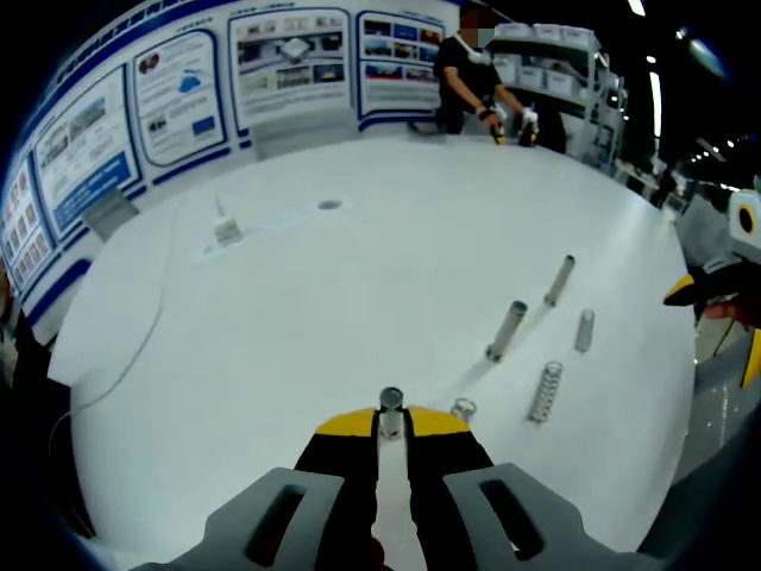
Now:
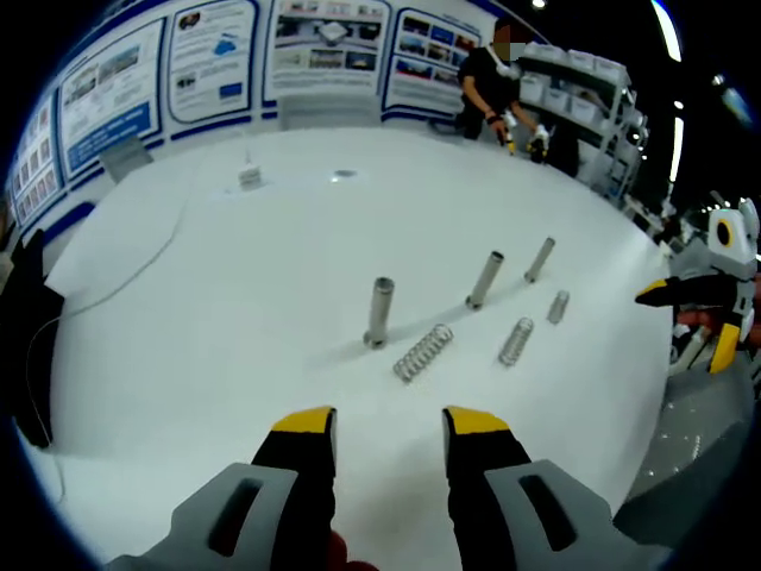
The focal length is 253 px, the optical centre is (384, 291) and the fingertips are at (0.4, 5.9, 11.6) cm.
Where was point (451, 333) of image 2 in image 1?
[474, 405]
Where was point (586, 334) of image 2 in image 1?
[617, 353]
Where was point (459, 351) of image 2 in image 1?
[484, 418]
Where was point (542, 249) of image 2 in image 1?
[562, 269]
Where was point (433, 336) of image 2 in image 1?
[456, 411]
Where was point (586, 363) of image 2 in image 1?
[620, 388]
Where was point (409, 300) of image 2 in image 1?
[422, 367]
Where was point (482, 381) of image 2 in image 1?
[512, 446]
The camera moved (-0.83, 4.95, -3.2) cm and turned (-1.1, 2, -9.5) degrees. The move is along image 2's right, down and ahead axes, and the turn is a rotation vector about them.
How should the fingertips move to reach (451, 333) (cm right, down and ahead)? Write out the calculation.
Same point in image 1: (474, 405)
Lens distortion: too large to triangulate
Estimated depth: about 18.5 cm
Right of the camera: about 5.0 cm
Down from the camera: about 3.2 cm
Offset = (right, down, depth) - fingertips = (5.0, 3.2, 18.5) - (0.4, 5.9, 11.6) = (4.6, -2.7, 6.9) cm
Between the fingers? no
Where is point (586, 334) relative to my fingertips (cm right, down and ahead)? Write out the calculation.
Same point in image 1: (617, 353)
Lens distortion: too large to triangulate
Estimated depth: about 21.5 cm
Right of the camera: about 22.8 cm
Down from the camera: about 4.9 cm
Offset = (right, down, depth) - fingertips = (22.8, 4.9, 21.5) - (0.4, 5.9, 11.6) = (22.4, -1.0, 9.9) cm
Between the fingers? no
